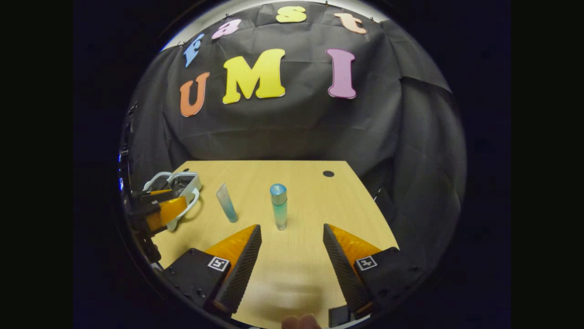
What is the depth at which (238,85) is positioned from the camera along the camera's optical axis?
591 mm

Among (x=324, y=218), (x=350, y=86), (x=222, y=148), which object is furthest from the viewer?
(x=222, y=148)

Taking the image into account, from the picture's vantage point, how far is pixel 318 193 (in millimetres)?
520

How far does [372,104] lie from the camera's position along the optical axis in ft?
1.96

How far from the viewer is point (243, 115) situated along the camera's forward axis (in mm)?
677

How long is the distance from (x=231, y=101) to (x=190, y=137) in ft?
1.20

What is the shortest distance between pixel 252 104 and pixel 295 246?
701 mm

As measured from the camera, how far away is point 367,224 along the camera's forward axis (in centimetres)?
37.6

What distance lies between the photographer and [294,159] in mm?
799

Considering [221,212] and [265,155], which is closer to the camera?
[221,212]

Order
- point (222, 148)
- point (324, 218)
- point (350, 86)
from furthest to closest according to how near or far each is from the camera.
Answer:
point (222, 148) > point (350, 86) > point (324, 218)

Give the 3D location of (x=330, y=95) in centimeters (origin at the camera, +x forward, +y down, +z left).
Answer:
(59.0, -44.3, -19.5)

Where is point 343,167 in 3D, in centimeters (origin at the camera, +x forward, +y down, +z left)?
(69.0, -6.3, -26.6)

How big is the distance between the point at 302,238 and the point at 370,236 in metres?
0.19

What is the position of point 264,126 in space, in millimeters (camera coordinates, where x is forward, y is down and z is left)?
(706, -293, 121)

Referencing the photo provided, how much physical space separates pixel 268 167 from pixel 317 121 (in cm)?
34.6

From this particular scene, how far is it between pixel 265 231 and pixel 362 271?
348 mm

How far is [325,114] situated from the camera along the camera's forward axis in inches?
25.64

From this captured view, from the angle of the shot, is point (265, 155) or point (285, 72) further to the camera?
point (265, 155)

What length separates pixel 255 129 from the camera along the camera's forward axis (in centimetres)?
71.7

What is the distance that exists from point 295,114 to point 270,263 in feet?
2.23

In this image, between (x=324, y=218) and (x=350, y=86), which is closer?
(x=324, y=218)

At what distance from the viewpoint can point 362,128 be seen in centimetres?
67.3
